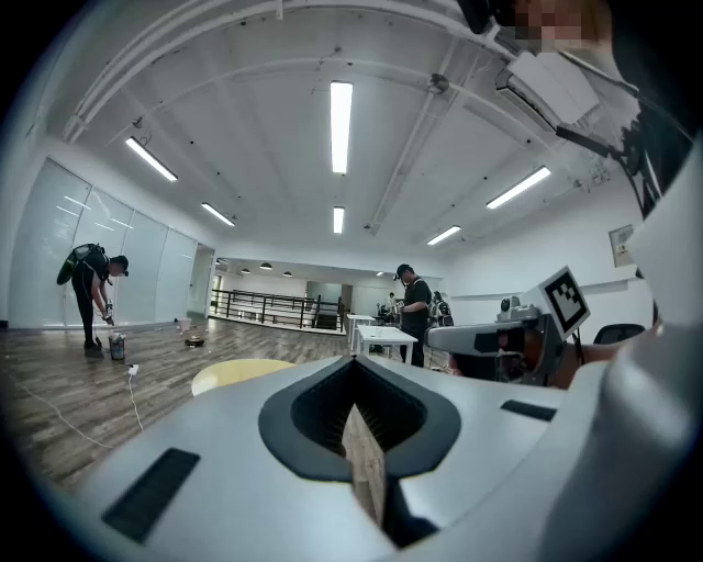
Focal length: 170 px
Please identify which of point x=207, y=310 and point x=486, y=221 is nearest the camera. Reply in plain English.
Point x=486, y=221 is closer to the camera.
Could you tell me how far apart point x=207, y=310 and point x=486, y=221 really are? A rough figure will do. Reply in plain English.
About 9.0 meters, straight-line.
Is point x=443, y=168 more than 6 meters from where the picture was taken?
no
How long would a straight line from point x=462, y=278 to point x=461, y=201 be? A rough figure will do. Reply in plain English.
Around 2.8 meters, point to point.
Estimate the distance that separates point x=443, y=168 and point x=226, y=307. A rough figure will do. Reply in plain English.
Around 7.1 meters, point to point.
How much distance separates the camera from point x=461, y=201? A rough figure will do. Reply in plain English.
About 3.2 meters from the camera.
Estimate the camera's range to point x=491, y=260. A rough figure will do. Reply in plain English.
3.9 meters, roughly.
